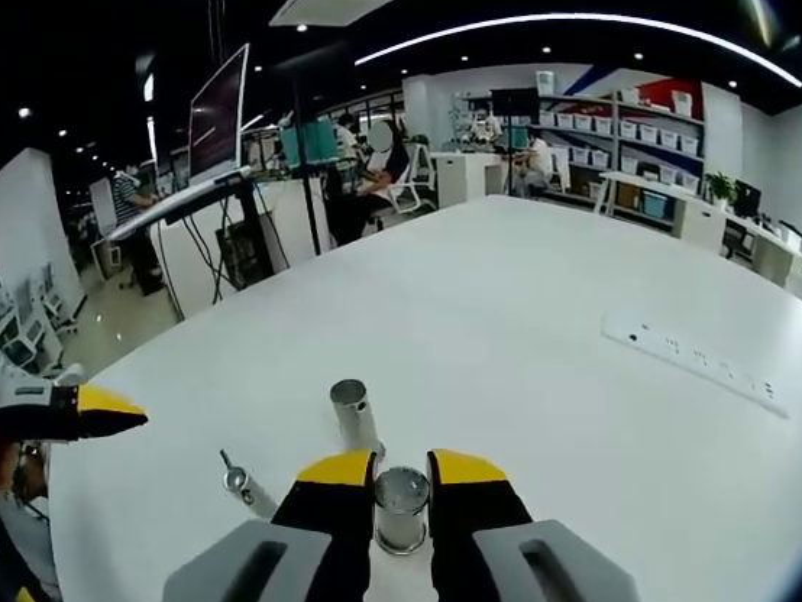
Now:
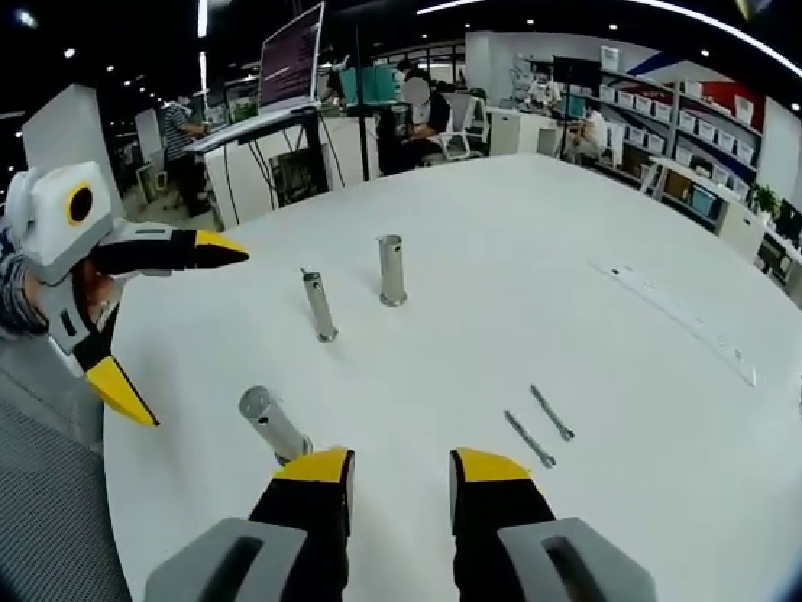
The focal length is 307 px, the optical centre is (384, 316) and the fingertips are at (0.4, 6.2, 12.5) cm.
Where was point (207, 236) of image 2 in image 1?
[90, 399]
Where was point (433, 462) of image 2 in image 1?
out of view
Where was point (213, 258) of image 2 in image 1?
[105, 423]
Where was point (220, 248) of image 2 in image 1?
[108, 412]
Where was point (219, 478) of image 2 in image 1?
out of view
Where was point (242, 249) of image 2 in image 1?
[135, 410]
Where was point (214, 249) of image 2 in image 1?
[102, 414]
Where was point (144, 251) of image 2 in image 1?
[30, 416]
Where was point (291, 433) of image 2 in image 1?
out of view
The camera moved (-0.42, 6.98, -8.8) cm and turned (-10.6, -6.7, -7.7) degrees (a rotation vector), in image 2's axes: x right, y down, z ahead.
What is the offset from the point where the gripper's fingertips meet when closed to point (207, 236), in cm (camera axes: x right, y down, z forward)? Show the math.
Same point in image 1: (90, 399)
Lens distortion: too large to triangulate
Depth: about 21.2 cm
Right of the camera: about -14.3 cm
Down from the camera: about -6.5 cm
From the fingertips = (right, down, depth) - fingertips = (-14.3, -6.5, 21.2) - (0.4, 6.2, 12.5) = (-14.7, -12.7, 8.7) cm
Is that point where the fingertips would close? no
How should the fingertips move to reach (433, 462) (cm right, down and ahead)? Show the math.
Same point in image 1: out of view, so can't triangulate
Depth: about 17.2 cm
Right of the camera: about 3.0 cm
Down from the camera: about 9.0 cm
From the fingertips = (right, down, depth) - fingertips = (3.0, 9.0, 17.2) - (0.4, 6.2, 12.5) = (2.6, 2.8, 4.7) cm
Is that point where the fingertips would close? no
